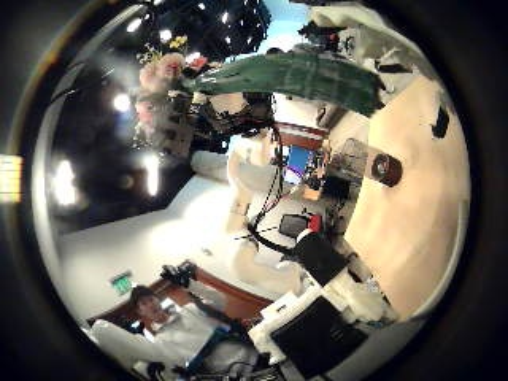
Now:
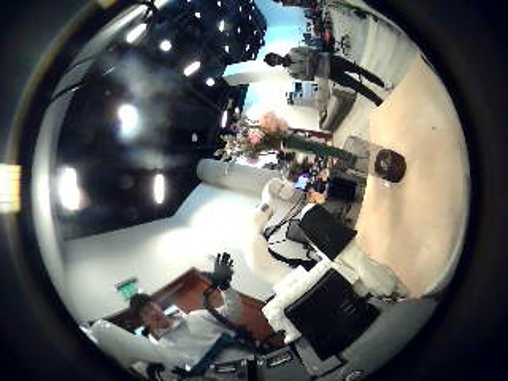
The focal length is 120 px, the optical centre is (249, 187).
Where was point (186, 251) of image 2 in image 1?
[180, 244]
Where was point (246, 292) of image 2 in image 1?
[239, 285]
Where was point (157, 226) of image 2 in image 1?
[151, 218]
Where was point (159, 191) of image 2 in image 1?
[153, 183]
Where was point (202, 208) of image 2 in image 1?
[196, 201]
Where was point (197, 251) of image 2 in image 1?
[191, 243]
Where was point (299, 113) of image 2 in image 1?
[297, 109]
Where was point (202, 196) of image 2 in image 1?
[196, 188]
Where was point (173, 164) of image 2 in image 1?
[168, 156]
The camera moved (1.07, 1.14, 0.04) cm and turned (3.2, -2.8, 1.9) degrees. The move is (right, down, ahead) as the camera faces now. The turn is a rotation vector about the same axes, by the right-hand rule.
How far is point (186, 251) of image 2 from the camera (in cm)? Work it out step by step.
Same point in image 1: (180, 244)
Lens distortion: too large to triangulate
Estimated depth: about 167.5 cm
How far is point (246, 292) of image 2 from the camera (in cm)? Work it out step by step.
Same point in image 1: (239, 285)
Lens distortion: too large to triangulate
Estimated depth: about 121.7 cm
